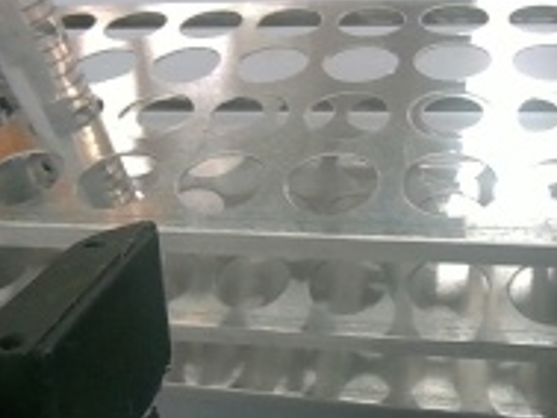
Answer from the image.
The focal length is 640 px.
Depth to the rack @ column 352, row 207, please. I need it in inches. 5.0
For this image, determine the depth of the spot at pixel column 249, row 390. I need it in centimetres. 15.6
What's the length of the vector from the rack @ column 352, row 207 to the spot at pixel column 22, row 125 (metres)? 0.087
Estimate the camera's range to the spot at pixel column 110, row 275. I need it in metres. 0.085
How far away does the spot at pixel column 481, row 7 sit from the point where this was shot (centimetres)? 17.9
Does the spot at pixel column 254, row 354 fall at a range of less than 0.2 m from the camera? yep
